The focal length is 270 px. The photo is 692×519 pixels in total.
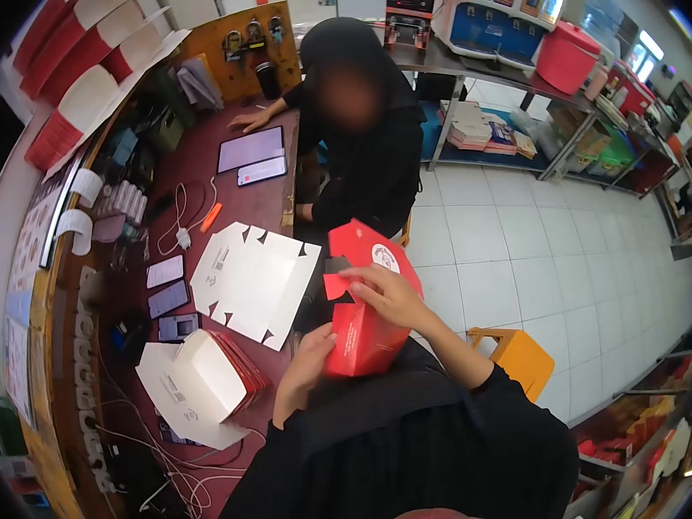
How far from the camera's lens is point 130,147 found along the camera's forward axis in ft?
2.19

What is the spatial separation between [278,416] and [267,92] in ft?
3.52

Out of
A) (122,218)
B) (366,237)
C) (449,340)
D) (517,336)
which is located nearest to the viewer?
(449,340)

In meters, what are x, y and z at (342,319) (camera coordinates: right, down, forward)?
(-0.006, 0.091, 0.399)

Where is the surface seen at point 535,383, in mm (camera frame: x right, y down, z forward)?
(758, 492, 777)

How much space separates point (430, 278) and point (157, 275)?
4.537ft

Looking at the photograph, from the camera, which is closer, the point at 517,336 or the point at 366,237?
the point at 366,237

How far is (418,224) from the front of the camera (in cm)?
159.1

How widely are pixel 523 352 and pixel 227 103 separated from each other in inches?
62.79

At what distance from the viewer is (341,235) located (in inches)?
17.41

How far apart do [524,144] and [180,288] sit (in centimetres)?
227.1

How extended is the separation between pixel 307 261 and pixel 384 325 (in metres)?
0.31

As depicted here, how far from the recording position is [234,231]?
2.388ft

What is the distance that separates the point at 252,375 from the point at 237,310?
0.20 meters

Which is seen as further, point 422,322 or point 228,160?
point 228,160

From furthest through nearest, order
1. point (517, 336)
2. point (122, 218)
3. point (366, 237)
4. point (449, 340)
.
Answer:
point (517, 336)
point (122, 218)
point (366, 237)
point (449, 340)

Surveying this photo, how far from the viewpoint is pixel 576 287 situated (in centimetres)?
132.3

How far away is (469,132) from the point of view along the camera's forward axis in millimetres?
1394

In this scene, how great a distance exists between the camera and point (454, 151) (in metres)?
1.60

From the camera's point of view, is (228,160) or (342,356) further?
(228,160)

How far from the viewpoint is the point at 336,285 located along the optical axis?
407 mm

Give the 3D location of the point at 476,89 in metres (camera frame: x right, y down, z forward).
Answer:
(1.287, -1.717, 2.022)

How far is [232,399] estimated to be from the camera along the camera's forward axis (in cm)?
45.0
